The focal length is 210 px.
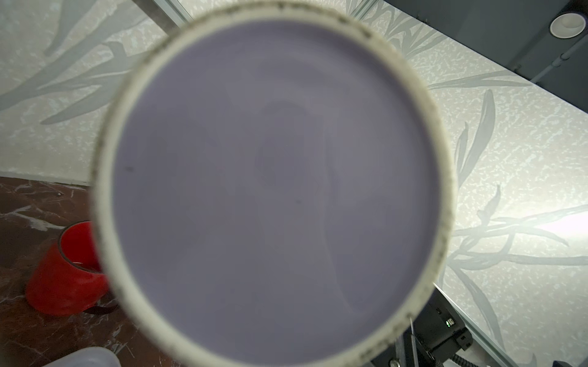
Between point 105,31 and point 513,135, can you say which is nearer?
point 105,31

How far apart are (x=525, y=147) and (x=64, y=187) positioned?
1.092 m

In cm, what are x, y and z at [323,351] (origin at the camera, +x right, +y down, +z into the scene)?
(1.0, 5.4, 7.0)

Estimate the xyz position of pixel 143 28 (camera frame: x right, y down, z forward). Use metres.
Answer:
(-0.272, -0.262, 0.374)

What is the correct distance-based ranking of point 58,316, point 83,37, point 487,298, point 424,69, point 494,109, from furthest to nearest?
point 424,69, point 494,109, point 487,298, point 83,37, point 58,316

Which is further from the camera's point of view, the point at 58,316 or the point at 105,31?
the point at 105,31

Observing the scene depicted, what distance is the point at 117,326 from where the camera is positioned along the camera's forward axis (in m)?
0.307

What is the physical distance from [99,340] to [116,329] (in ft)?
0.074

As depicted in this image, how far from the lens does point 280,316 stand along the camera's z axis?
7.8cm

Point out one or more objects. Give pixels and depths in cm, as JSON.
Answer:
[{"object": "red mug", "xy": [64, 273], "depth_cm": 24.5}]

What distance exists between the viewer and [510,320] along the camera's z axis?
1.697 feet

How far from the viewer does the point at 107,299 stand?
12.64 inches

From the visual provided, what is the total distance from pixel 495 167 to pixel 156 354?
85.8 centimetres

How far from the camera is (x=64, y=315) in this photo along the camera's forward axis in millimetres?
273

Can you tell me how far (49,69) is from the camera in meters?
0.328

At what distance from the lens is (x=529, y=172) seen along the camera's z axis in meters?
0.545

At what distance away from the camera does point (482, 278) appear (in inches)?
21.42
